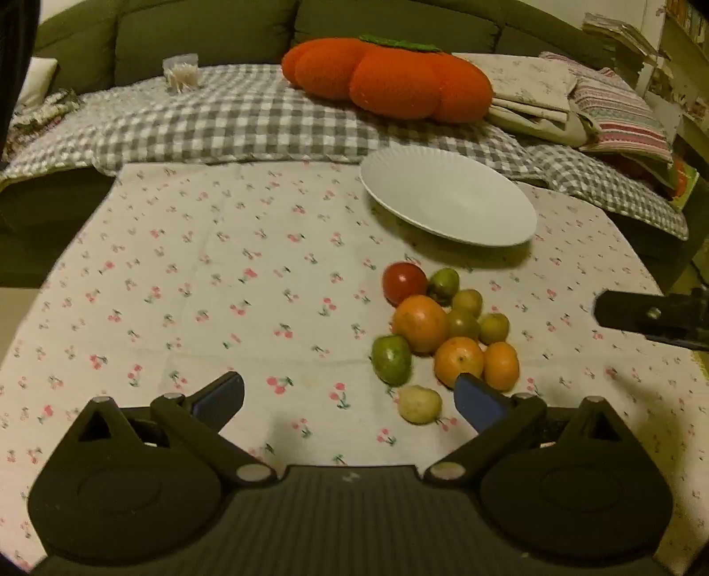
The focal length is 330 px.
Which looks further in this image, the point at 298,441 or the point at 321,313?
the point at 321,313

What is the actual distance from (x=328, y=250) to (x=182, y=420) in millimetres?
243

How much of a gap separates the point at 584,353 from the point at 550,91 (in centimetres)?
59.7

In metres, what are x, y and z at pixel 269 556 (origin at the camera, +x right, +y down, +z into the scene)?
(-0.012, 0.040, 0.038)

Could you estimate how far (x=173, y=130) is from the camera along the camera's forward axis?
1.238 feet

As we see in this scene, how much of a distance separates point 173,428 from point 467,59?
911 millimetres

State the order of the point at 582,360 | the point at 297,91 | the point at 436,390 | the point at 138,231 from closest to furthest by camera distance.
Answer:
the point at 436,390 < the point at 582,360 < the point at 138,231 < the point at 297,91

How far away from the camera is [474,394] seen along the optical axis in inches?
4.58

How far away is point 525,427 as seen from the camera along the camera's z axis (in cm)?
7.3

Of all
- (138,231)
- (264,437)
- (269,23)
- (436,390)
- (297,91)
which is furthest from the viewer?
(269,23)

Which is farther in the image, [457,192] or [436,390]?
[457,192]

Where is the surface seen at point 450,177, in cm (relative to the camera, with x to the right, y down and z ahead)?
(13.4, -16.0, 40.4)

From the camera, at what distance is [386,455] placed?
188 millimetres

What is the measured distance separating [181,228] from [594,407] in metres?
0.358

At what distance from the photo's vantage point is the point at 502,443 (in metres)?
0.068

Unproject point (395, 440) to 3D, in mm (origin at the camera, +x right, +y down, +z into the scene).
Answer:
(29, 91, 196)

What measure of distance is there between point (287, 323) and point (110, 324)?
0.511 ft

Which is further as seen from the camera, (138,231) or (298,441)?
(138,231)

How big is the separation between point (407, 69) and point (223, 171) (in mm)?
288

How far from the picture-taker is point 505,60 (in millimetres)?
585

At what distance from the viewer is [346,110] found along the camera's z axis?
431 mm

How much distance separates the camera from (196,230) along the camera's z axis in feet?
1.016

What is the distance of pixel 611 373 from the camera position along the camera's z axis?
0.240 m
